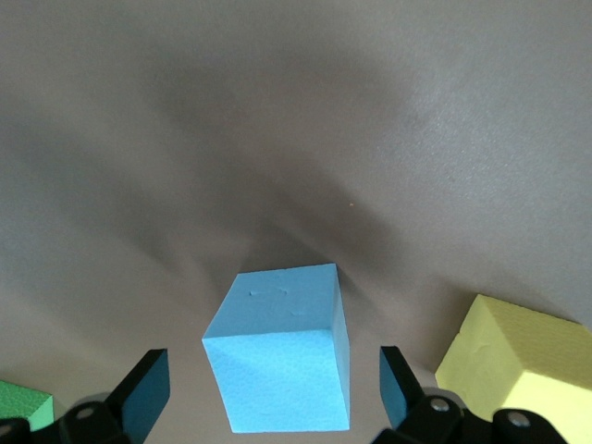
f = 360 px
<question>In the left-right direction, how far is the light blue block at (x=279, y=348) from the fingers? Measure in centimeters. Answer in a sentence.</question>
<answer>Compared with the fingertips, the light blue block at (x=279, y=348) sits off to the side by 0.3 centimetres to the right.</answer>
<question>Based on the wrist camera, what up or down move of the end effector aligns it with the light blue block at (x=279, y=348)? Measure in centimeters. Answer in a sentence.</question>
<answer>On the wrist cam picture, the light blue block at (x=279, y=348) is away from where the fingers aim, vertically, by 0.6 centimetres up.</answer>
<question>the depth at the light blue block at (x=279, y=348)? Measure in centimeters. Answer in a sentence.</question>
<answer>Seen from the camera, the light blue block at (x=279, y=348) lies at a depth of 15.7 centimetres.</answer>
